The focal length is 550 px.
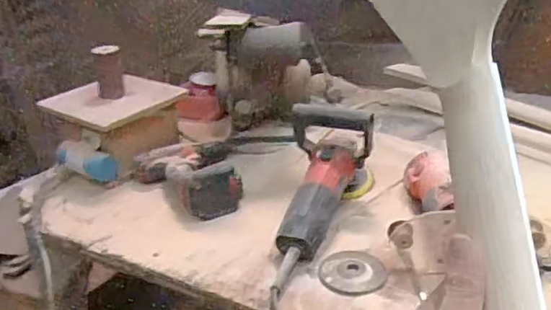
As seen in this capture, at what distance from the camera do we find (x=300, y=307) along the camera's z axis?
672 mm

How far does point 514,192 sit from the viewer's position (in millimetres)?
330

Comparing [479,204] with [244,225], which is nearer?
[479,204]

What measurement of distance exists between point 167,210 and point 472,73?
2.078ft

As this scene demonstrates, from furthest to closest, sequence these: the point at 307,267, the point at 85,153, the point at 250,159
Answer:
the point at 250,159 → the point at 85,153 → the point at 307,267

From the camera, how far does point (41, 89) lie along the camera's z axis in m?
1.85

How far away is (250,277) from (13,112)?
4.786 feet

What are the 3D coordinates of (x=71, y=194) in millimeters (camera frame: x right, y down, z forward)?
(-342, 66, 930)

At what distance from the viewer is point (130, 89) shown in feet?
3.31

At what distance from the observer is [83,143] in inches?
36.55

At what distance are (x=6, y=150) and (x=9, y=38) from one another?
0.41 metres

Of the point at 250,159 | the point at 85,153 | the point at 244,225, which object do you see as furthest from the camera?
the point at 250,159

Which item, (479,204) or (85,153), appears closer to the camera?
(479,204)

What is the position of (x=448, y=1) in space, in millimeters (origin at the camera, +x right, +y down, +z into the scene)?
(112, -100, 360)

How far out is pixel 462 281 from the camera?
32.1cm

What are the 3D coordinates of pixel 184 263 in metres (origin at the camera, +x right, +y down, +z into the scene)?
(-0.124, 0.147, 0.751)

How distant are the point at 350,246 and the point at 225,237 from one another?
0.18m

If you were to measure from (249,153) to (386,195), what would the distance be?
0.29 m

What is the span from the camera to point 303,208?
29.88 inches

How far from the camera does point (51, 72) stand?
1.85m

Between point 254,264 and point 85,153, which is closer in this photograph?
point 254,264

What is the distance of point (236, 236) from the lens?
81.2cm

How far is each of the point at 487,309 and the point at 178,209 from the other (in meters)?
0.61
